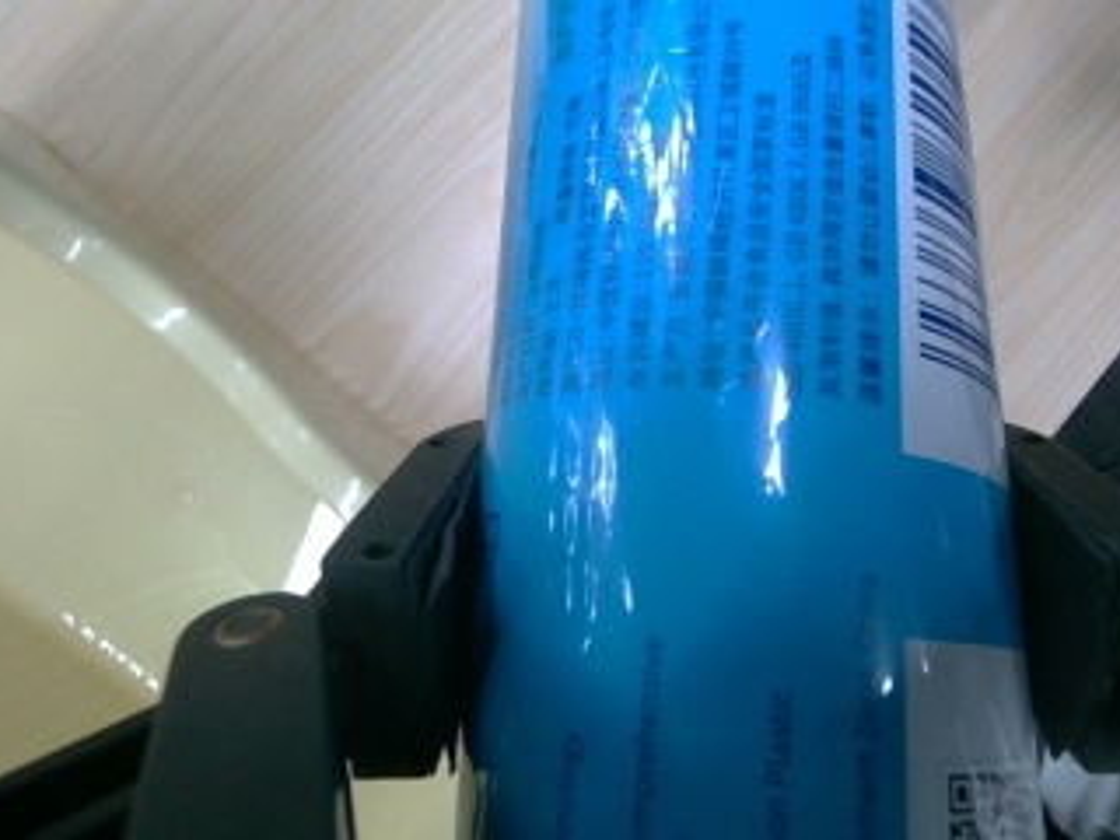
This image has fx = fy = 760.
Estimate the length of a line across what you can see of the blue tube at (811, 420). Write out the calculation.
Physical span ≈ 5.4 cm
Edge pixels: (491, 420), (999, 420)
Span in the image = 999 - 491 = 508 px
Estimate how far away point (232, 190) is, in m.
0.295
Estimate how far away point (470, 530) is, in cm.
8.1
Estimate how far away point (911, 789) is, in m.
0.063
